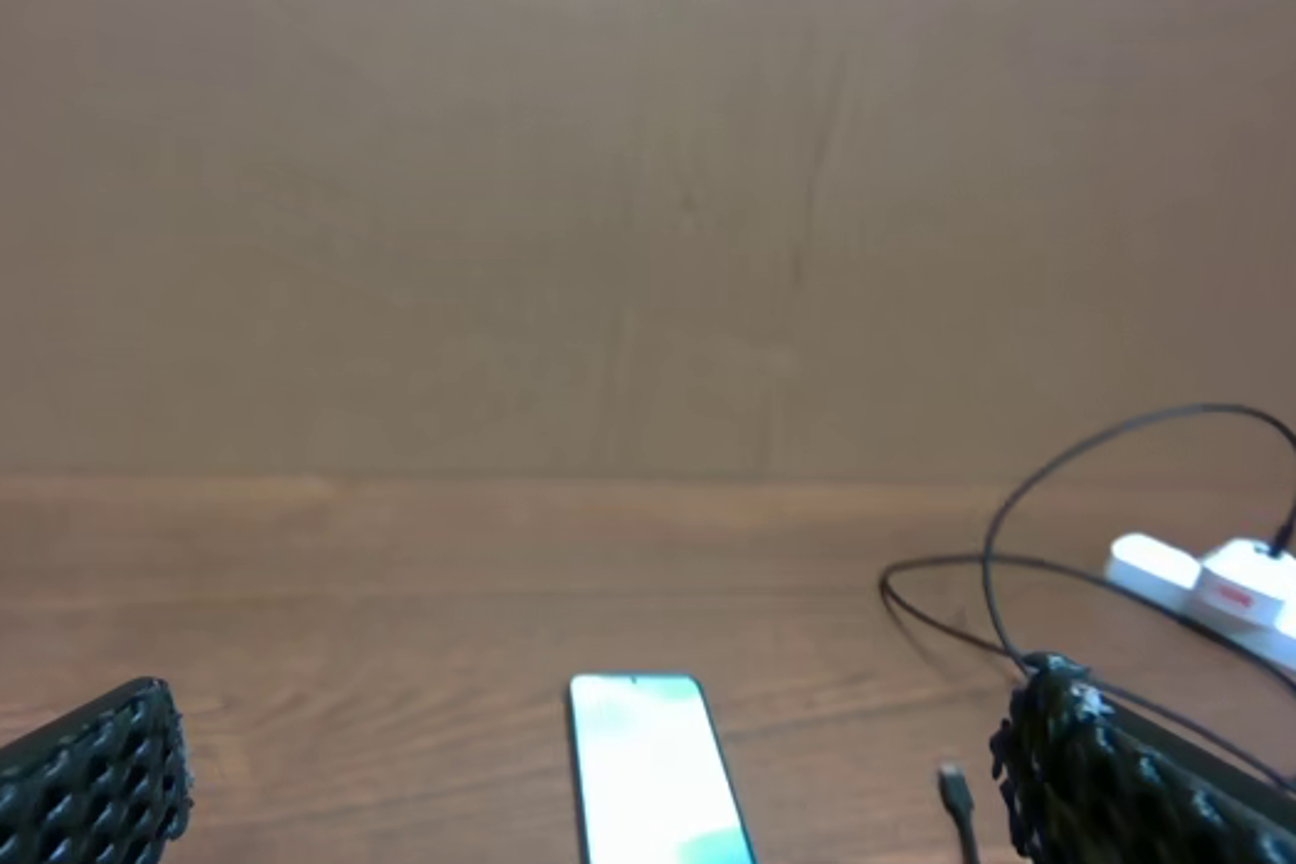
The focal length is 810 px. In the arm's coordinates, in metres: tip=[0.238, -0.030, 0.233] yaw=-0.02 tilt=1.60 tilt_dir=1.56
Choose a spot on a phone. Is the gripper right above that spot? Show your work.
Phone: at (660, 810)
Where the gripper would land: below the picture
Gap right in the picture ≈ 0.068 m
Gap up in the picture ≈ 0.194 m
Picture right, in the arm's axes = (cos(yaw), sin(yaw)) = (cos(-0.02), sin(-0.02)) = (1.000, -0.020)
Picture up, in the arm's axes = (-sin(yaw), cos(yaw)) = (0.020, 1.000)
Move = gap right * picture right + gap up * picture up = 0.068 * (1.000, -0.020) + 0.194 * (0.020, 1.000) = (0.072, 0.193) m
New position = tip + move = (0.238, -0.030) + (0.072, 0.193) = (0.310, 0.163) m
Distance to move = sqrt(0.072^2 + 0.193^2) = 0.206 m
Lined up (within 0.02 m)? 0.206 >= 0.02, so no
